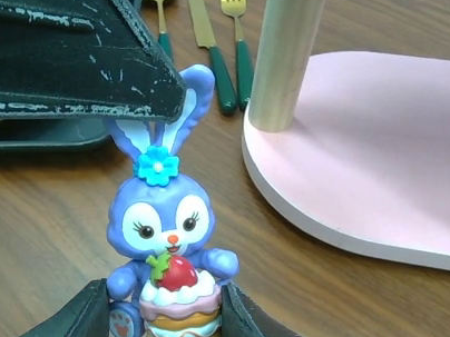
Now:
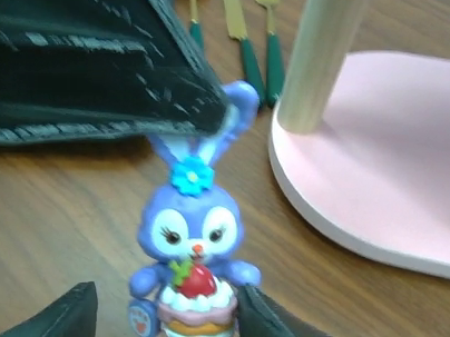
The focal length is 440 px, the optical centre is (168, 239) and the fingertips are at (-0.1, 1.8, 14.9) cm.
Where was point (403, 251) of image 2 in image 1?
[385, 242]
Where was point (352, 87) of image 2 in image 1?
[321, 84]
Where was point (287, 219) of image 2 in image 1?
[265, 219]
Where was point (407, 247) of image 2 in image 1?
[388, 237]
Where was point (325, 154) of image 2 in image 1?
[300, 150]
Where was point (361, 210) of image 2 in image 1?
[339, 203]
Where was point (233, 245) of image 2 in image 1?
[207, 232]
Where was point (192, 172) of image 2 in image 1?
[157, 162]
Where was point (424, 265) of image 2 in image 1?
[407, 255]
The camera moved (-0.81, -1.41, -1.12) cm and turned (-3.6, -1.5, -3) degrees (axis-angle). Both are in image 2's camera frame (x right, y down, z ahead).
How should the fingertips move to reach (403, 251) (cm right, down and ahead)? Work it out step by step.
Match in image 1: (385, 242)
Lens distortion: small
Corrected for the turn = (385, 242) rotated by (3.6, 1.5, 3) degrees = (400, 226)
Parallax in y = 226 − 251 = -25 px
Pixels from centre = 226 − 239 = -13 px
Depth = (focal length × move down − pixels from centre × move ahead) ÷ parallax = (440 × (-1.41) − (-13) × (-1.12)) ÷ (-25) = (-620.4 − 14.56) ÷ (-25) = -634.96 ÷ (-25) = 25.4 cm
Right of the camera = (x − centre x) × depth ÷ focal length = (403 − 168) × 25.4 ÷ 440 = 13.6 cm
Down from the camera = (y − centre y) × depth ÷ focal length = (251 − 239) × 25.4 ÷ 440 = 0.7 cm
Offset = (right, down, depth) − fingertips = (13.6, 0.7, 25.4) − (-0.1, 1.8, 14.9) = (13.7, -1.1, 10.5) cm
Between the fingers? no
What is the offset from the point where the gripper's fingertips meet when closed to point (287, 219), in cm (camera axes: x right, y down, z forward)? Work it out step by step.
Match in image 1: (265, 219)
Lens distortion: small
Corrected for the turn = (265, 219) rotated by (3.6, 1.5, 3) degrees = (279, 196)
Parallax in y = 196 − 219 = -23 px
Pixels from centre = 196 − 239 = -43 px
Depth = (focal length × move down − pixels from centre × move ahead) ÷ parallax = (440 × (-1.41) − (-43) × (-1.12)) ÷ (-23) = (-620.4 − 48.16) ÷ (-23) = -668.56 ÷ (-23) = 29.1 cm
Right of the camera = (x − centre x) × depth ÷ focal length = (287 − 168) × 29.1 ÷ 440 = 7.9 cm
Down from the camera = (y − centre y) × depth ÷ focal length = (219 − 239) × 29.1 ÷ 440 = -1.3 cm
Offset = (right, down, depth) − fingertips = (7.9, -1.3, 29.1) − (-0.1, 1.8, 14.9) = (8.0, -3.1, 14.2) cm
Between the fingers? no
